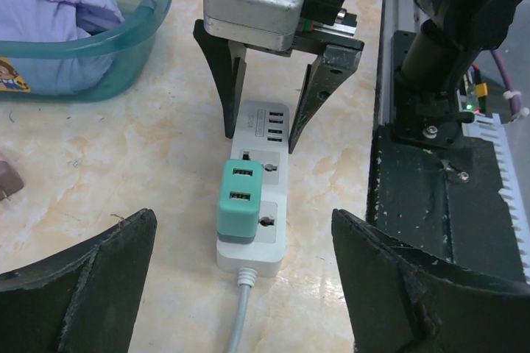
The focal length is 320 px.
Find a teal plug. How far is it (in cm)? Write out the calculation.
Location: (242, 176)
Endpoints: (235, 243), (243, 160)
Span in pixels = sqrt((243 - 235)^2 + (243 - 160)^2) = 83 px
Actual span: about 5.7 cm
Distance from the camera = focal length * actual span / span in pixels = 320 * 5.7 / 83 = 22.0 cm
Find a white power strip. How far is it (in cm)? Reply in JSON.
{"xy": [261, 129], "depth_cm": 28.6}
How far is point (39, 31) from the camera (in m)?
0.318
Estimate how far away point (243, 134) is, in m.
0.281
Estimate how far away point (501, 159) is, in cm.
31.0
